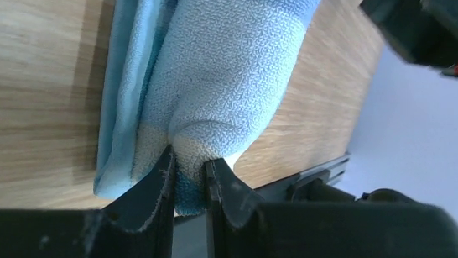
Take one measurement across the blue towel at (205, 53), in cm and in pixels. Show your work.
Real size ≈ 7.3 cm
Endpoints: (112, 36), (291, 70)
Apparent size = √((291 − 112)² + (70 − 36)²) = 182 px
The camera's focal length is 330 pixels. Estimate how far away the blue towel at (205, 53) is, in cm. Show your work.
Depth = focal length × real size ÷ apparent size = 330 × 7.3 ÷ 182 = 13.2 cm
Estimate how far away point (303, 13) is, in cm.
12.1
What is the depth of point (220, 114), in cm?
12.3
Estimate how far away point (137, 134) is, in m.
0.14
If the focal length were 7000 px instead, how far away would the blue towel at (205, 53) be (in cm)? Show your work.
Depth = focal length × real size ÷ apparent size = 7000 × 7.3 ÷ 182 = 280.8 cm
